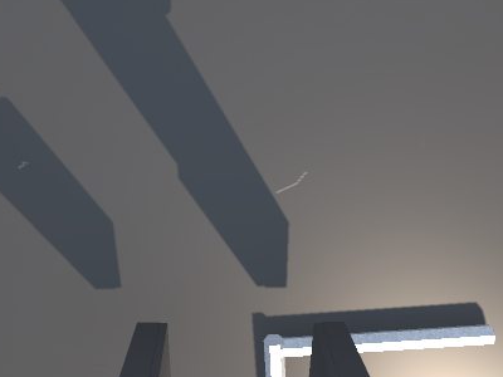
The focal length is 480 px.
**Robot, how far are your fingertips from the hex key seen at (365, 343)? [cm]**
approx 4.1 cm

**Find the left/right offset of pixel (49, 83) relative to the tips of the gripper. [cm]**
From here, 5.2 cm left.

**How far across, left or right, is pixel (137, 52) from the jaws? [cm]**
For pixel (137, 52): 2.8 cm left.

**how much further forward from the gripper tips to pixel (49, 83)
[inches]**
0.7 in or so.

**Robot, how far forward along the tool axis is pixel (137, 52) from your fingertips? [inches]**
That'd be 0.7 in.

